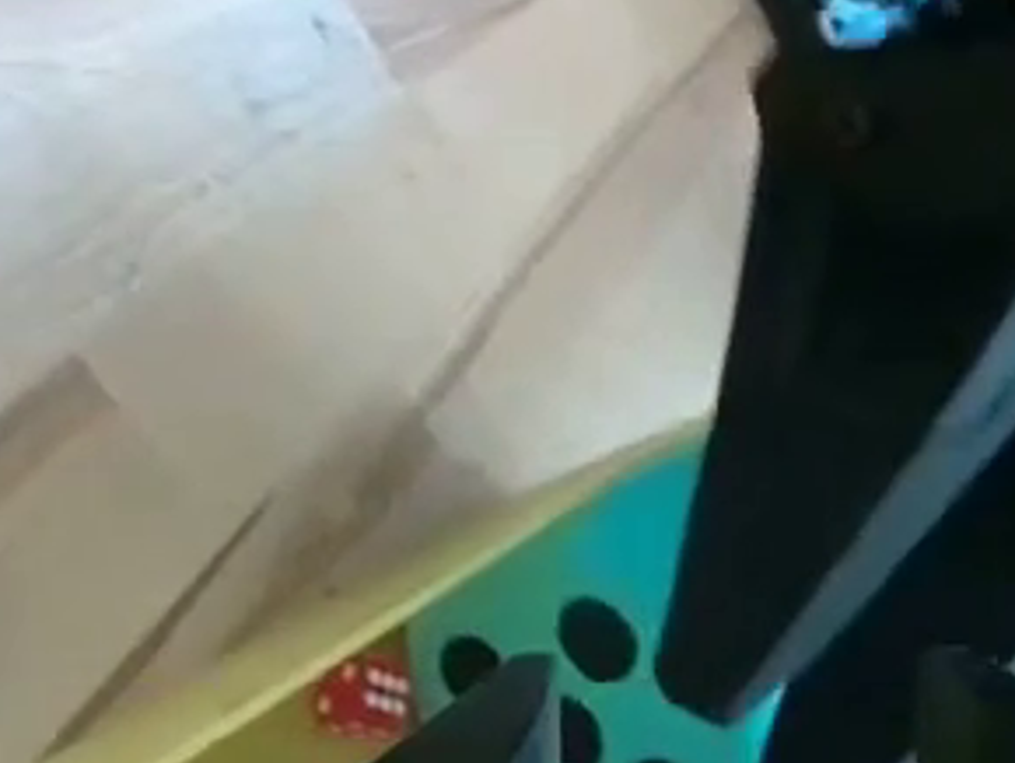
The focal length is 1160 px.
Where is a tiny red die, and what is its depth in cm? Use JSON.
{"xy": [362, 698], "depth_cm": 22.9}
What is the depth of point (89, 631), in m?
0.19
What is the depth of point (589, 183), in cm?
36.3
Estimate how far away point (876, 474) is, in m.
0.12
